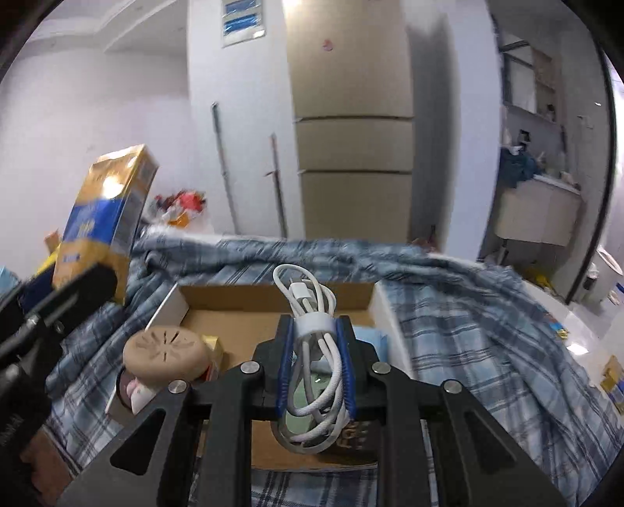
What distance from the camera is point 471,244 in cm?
114.9

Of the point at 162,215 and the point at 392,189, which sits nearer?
the point at 392,189

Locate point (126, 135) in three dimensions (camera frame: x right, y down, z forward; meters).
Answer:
(-2.133, -1.445, 1.854)

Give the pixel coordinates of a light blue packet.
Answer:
[370, 337]

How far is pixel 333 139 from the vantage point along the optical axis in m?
0.955

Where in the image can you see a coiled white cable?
(312,351)

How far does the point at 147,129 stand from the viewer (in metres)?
2.121

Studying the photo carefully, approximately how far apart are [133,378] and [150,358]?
0.113 ft

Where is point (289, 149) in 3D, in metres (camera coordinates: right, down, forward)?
(-0.135, -0.694, 1.386)

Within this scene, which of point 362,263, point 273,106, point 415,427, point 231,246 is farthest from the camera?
point 273,106

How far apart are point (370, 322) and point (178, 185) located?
341.0 centimetres

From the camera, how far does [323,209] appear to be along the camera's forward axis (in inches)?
45.30

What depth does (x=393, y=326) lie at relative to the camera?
199 millimetres

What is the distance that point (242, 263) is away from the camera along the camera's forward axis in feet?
1.218

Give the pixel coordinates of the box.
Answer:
(273,292)

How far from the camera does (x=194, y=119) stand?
1.449 metres

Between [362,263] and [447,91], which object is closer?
[362,263]

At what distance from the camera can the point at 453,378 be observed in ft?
0.594

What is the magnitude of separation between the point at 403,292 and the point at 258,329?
0.617ft

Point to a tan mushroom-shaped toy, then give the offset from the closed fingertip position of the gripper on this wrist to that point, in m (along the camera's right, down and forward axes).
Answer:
(165, 357), offset (-0.116, 0.040, 0.024)

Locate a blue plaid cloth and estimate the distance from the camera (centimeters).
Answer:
(468,312), 24.8 centimeters

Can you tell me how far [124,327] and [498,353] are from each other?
0.450m
